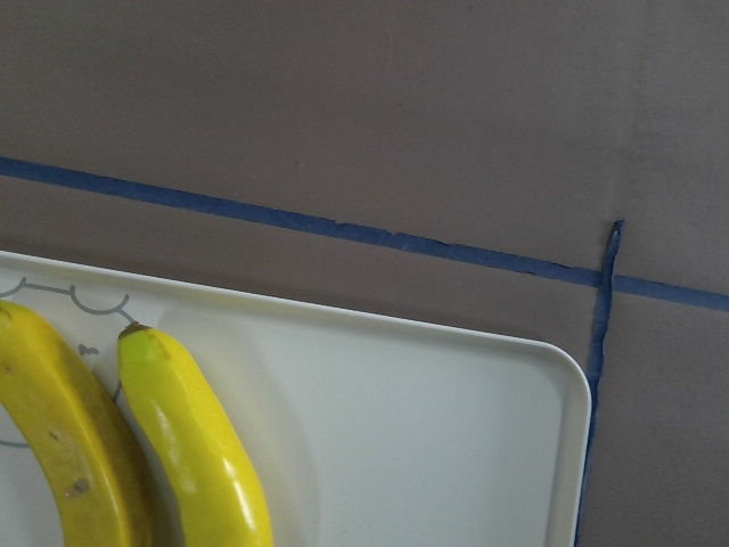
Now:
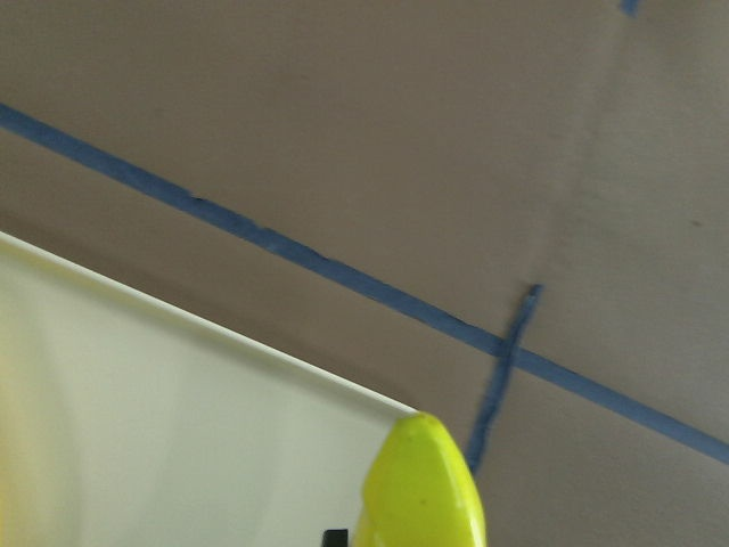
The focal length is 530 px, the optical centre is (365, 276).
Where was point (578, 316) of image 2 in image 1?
[657, 238]
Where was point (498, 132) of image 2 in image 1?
[559, 104]
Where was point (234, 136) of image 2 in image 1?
[354, 167]
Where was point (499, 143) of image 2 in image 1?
[561, 113]
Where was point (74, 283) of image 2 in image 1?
[273, 311]
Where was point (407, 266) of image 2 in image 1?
[511, 233]
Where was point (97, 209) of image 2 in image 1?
[271, 251]
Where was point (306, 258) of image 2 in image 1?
[433, 247]
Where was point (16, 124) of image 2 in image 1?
[195, 203]
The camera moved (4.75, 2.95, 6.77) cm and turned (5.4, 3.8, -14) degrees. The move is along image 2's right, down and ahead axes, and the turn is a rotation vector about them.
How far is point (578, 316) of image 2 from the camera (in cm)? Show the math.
Match in image 1: (657, 238)
Lens distortion: small
Without the rotation = (657, 238) rotated by (-5.4, -3.8, 14) degrees = (609, 353)
Shift in y = 353 - 316 = 37 px
Pixels from centre = 353 - 276 = 77 px
Depth = (focal length * move down - pixels from centre * move ahead) / shift = (530 * 2.95 - 77 * 6.77) / 37 = (1563.5 - 521.29) / 37 = 1042.21 / 37 = 28.2 cm
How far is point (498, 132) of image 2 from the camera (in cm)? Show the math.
Match in image 1: (559, 104)
Lens distortion: small
Without the rotation = (559, 104) rotated by (-5.4, -3.8, 14) degrees = (545, 206)
Shift in y = 206 - 132 = 74 px
Pixels from centre = 206 - 276 = -70 px
Depth = (focal length * move down - pixels from centre * move ahead) / shift = (530 * 2.95 - (-70) * 6.77) / 74 = (1563.5 - (-473.9)) / 74 = 2037.4 / 74 = 27.5 cm
